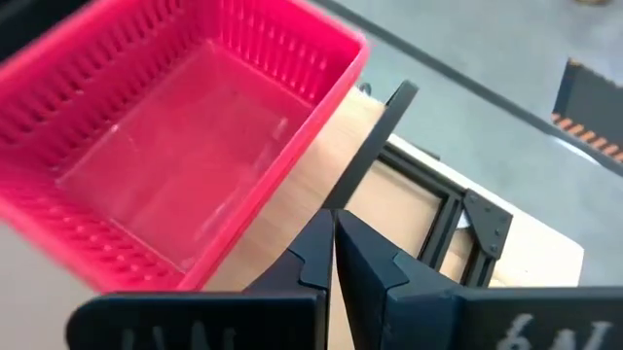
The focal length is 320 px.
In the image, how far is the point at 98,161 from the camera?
0.319 meters

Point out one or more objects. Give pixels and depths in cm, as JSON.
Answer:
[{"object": "red basket", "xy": [166, 146], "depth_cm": 34.0}]

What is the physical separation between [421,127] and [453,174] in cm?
122.5

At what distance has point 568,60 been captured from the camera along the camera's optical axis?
1.893 m

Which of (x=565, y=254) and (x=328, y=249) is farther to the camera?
(x=565, y=254)

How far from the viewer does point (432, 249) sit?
13.38 inches

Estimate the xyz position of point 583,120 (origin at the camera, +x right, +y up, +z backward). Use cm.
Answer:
(149.7, 30.6, -172.2)

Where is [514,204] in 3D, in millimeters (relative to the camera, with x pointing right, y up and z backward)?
(943, -134, -1458)

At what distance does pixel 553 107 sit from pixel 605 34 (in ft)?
2.830

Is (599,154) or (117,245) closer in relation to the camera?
(117,245)

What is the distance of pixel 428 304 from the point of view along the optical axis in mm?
47

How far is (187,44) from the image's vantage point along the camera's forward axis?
14.52 inches

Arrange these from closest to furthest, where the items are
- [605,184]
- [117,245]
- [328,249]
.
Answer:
[328,249] < [117,245] < [605,184]

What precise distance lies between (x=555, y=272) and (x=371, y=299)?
0.417 m

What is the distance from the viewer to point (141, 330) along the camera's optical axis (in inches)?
1.35

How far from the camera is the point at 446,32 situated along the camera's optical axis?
181.3cm

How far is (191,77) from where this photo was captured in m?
0.373

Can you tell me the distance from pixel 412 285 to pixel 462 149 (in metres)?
1.636
